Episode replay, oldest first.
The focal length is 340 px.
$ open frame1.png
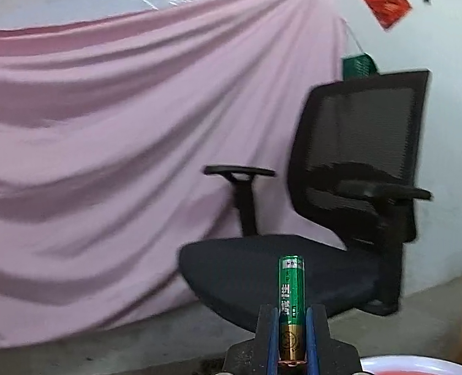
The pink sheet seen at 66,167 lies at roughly 0.91 meters from the camera.
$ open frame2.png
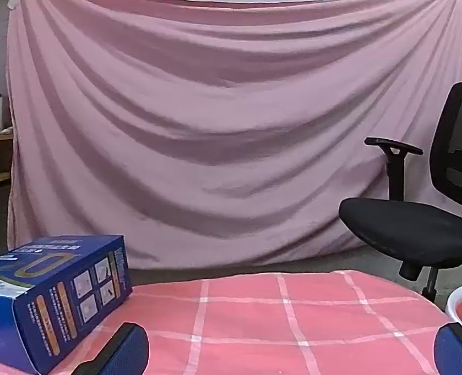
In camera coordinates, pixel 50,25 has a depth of 1.02 meters.
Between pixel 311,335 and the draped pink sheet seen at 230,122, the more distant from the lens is the draped pink sheet seen at 230,122.
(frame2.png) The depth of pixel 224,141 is 1.14 meters.
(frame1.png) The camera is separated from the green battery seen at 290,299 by 0.11 meters.
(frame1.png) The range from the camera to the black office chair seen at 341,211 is 0.92 meters.
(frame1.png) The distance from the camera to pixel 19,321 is 0.84 meters.
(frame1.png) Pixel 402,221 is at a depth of 0.56 meters.
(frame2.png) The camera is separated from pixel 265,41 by 1.11 meters.
